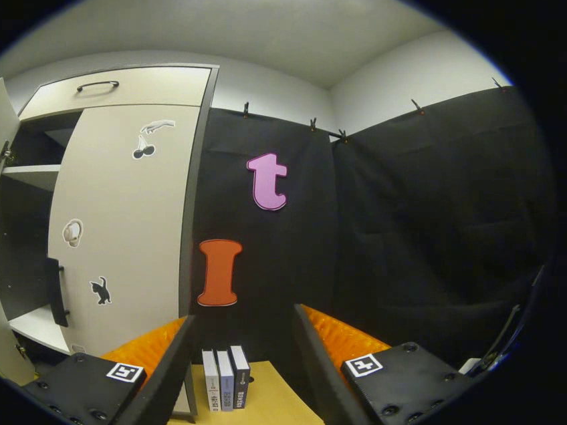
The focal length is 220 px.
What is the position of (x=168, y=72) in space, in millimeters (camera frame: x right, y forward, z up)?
(-219, 308, 350)

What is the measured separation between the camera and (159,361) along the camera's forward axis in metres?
0.064

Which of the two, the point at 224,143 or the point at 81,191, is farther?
the point at 224,143

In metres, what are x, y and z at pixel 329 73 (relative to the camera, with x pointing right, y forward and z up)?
(0.506, 1.512, 1.426)

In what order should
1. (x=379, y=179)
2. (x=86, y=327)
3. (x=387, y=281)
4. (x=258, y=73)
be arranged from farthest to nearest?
(x=258, y=73) > (x=379, y=179) > (x=387, y=281) > (x=86, y=327)

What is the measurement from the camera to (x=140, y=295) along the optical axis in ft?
0.796

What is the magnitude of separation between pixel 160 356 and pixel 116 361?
24 mm

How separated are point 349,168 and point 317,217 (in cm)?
33.7

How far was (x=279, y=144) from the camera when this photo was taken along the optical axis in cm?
92.5

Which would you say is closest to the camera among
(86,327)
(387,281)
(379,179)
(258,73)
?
(86,327)

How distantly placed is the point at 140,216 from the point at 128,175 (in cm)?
7.8

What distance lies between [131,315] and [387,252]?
88.3cm

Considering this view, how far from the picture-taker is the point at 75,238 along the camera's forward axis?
7.95 inches

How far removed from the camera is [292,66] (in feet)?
4.949

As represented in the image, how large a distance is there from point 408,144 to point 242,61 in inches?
64.11

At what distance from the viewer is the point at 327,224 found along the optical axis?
3.131 feet

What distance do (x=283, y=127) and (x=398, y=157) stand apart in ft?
1.840

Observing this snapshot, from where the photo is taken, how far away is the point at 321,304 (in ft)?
2.890

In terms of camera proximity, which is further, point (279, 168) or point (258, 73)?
point (258, 73)

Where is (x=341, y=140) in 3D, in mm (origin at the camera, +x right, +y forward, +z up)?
(333, 1081, 442)

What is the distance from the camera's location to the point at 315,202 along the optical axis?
3.081ft

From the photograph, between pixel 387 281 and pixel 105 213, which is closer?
pixel 105 213

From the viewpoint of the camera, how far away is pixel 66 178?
200 mm
